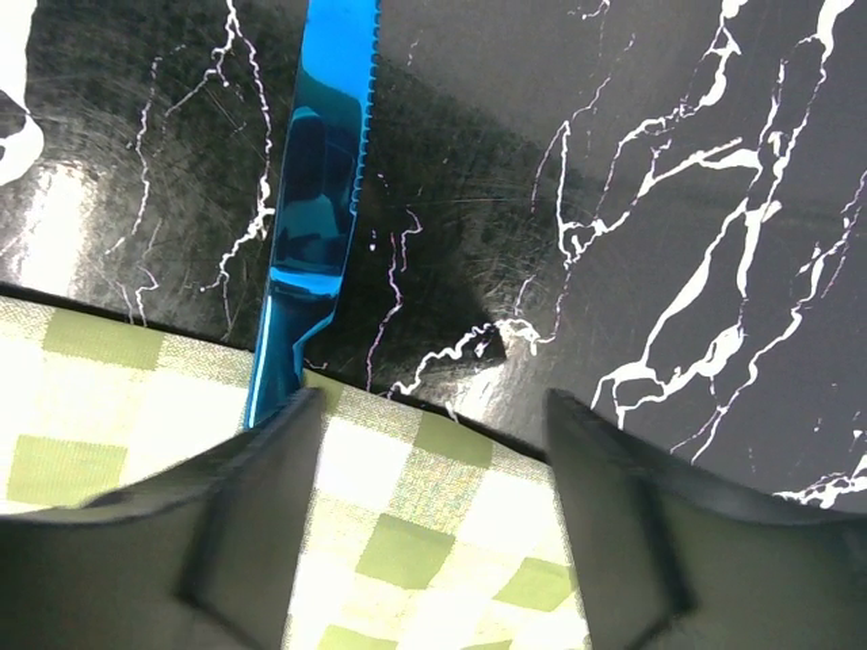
Measured along the approach axis, the fingertips are short of the shiny blue serrated knife at (327, 138) by 37 mm.
From the end effector fingertips to the green-and-white checked cloth at (435, 545) it is 53 mm.
The left-right offset of the shiny blue serrated knife at (327, 138) with respect to the end effector is 25 mm left.
